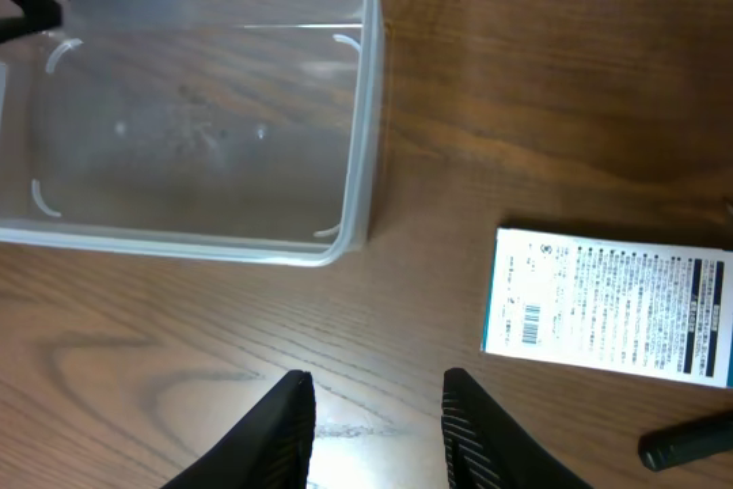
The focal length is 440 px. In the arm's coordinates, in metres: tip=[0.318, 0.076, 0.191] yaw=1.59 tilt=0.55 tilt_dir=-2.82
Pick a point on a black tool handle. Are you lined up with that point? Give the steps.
Black tool handle: at (720, 433)
Going straight down, the gripper lands at: (425, 323)
Offset right in the image ≈ 0.167 m
Offset up in the image ≈ -0.057 m
Image right, in the arm's axes = (cos(yaw), sin(yaw)) = (cos(1.59), sin(1.59)) = (-0.019, 1.000)
Image up, in the arm's axes = (-sin(yaw), cos(yaw)) = (-1.000, -0.019)
Move = offset right × image right + offset up × image up = 0.167 × (-0.019, 1.000) + (-0.057) × (-1.000, -0.019) = (0.054, 0.168) m
New position = tip + move = (0.318, 0.076) + (0.054, 0.168) = (0.372, 0.244) m
Length of the move = √(0.054² + 0.168²) = 0.176 m
Lined up (within 0.02 m)? 0.176 ≥ 0.02, so no
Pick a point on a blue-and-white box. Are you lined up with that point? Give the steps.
Blue-and-white box: at (626, 311)
Going straight down, the gripper lands at: (425, 323)
Offset right in the image ≈ 0.115 m
Offset up in the image ≈ 0.012 m
Image right, in the arm's axes = (cos(yaw), sin(yaw)) = (cos(1.59), sin(1.59)) = (-0.019, 1.000)
Image up, in the arm's axes = (-sin(yaw), cos(yaw)) = (-1.000, -0.019)
Move = offset right × image right + offset up × image up = 0.115 × (-0.019, 1.000) + 0.012 × (-1.000, -0.019) = (-0.014, 0.115) m
New position = tip + move = (0.318, 0.076) + (-0.014, 0.115) = (0.304, 0.191) m
Length of the move = √((-0.014)² + 0.115²) = 0.116 m
Lined up (within 0.02 m)? 0.116 ≥ 0.02, so no
